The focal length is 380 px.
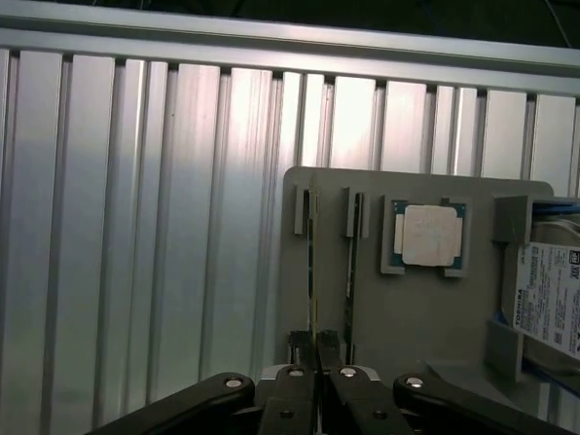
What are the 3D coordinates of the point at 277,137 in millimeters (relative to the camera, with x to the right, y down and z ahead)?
(-9, -61, 296)

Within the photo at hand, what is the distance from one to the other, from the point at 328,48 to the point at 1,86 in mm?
250

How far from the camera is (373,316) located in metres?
0.286

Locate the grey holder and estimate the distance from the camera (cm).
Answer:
[417, 315], 28.7 cm

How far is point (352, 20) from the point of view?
1.135m

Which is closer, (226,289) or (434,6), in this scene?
(226,289)

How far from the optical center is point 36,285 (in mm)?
290

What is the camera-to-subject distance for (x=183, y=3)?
1.128 metres

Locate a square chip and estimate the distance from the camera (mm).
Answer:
(427, 235), 275 mm

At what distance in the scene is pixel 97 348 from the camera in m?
0.291

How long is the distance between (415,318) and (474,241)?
74mm

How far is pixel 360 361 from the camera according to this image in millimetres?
285

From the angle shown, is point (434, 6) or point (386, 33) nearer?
point (386, 33)

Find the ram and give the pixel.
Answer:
(312, 267)

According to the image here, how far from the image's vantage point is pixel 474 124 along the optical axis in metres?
0.298

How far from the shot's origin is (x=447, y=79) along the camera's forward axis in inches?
11.64

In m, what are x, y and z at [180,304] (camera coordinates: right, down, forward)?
(-0.084, 0.066, 0.292)

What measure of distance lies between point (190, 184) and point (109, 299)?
0.108 metres

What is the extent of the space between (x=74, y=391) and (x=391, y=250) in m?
0.264

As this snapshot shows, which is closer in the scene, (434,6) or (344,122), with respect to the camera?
(344,122)
